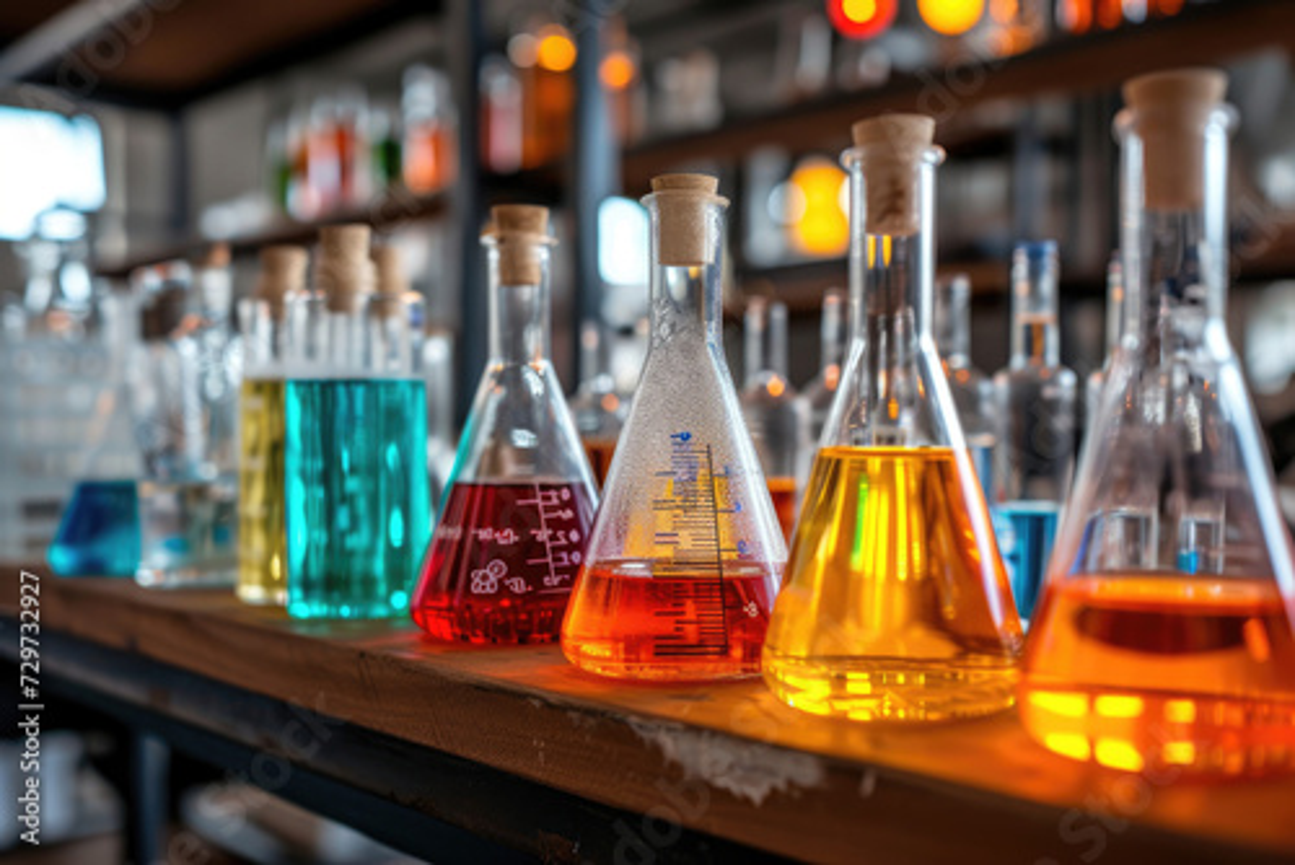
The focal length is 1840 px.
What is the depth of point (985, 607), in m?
0.588
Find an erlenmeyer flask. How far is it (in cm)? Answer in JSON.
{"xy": [894, 488], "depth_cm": 59.9}
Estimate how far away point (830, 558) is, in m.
0.597
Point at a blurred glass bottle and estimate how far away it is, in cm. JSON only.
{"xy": [353, 438], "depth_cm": 78.2}
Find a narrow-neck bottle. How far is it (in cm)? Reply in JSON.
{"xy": [1032, 426], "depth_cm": 81.1}
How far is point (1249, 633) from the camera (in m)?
0.524
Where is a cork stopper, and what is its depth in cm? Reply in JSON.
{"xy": [1174, 130], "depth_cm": 53.9}
